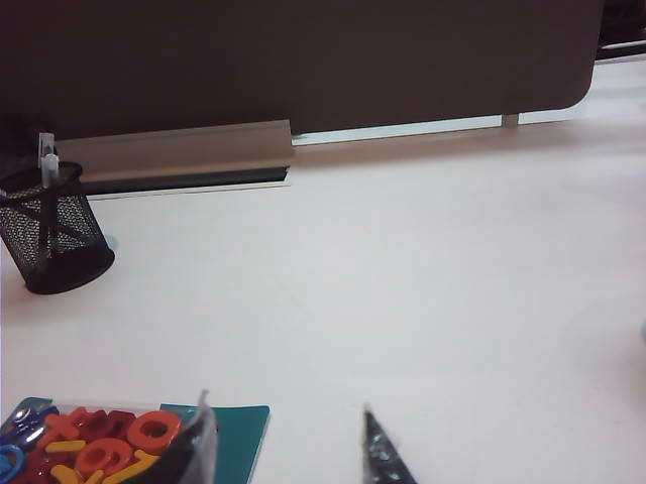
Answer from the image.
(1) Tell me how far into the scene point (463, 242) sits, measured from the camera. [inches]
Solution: around 16.7 inches
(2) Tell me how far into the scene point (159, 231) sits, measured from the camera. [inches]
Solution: around 20.4 inches
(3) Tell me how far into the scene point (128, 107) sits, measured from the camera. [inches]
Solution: around 27.6 inches
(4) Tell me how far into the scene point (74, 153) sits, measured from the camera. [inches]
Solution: around 28.0 inches
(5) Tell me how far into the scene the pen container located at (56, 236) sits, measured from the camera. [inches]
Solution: around 16.5 inches
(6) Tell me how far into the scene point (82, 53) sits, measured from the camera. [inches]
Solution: around 26.1 inches
